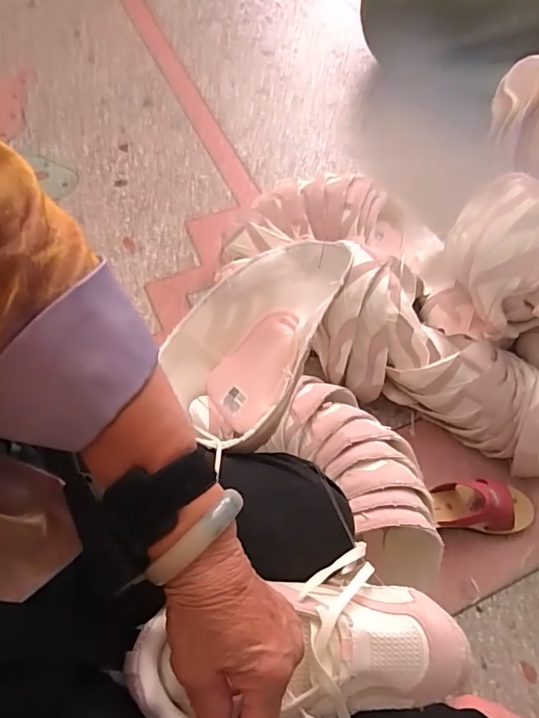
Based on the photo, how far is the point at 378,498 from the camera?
1.858 ft

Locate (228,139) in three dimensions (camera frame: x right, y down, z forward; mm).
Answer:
(-83, -467, 1260)

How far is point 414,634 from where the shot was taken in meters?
0.320

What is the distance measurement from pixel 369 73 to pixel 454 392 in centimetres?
101.2

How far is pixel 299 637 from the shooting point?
0.810 feet

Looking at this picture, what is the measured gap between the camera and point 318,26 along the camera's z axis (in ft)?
4.711

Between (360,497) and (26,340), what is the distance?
1.442ft

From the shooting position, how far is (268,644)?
0.755 feet

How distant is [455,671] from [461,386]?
0.471 metres

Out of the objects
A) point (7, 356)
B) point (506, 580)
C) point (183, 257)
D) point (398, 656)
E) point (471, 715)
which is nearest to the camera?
point (7, 356)

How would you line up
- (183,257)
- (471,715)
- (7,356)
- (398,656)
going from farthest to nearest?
(183,257) → (471,715) → (398,656) → (7,356)

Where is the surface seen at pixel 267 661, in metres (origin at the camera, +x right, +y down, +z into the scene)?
(-0.001, 0.155, 0.224)

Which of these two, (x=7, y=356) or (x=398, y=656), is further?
(x=398, y=656)

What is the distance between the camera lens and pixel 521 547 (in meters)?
0.704

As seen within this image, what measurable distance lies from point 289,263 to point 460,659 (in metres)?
0.380

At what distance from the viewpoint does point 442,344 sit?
85.6cm

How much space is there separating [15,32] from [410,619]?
5.476 feet

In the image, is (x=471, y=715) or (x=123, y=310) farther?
(x=471, y=715)

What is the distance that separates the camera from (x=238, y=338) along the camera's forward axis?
20.42 inches

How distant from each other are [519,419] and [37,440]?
66.6cm

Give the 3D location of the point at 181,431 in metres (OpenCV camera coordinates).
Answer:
(-0.044, 0.041, 0.254)

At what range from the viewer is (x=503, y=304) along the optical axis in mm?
738

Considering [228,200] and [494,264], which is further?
[228,200]
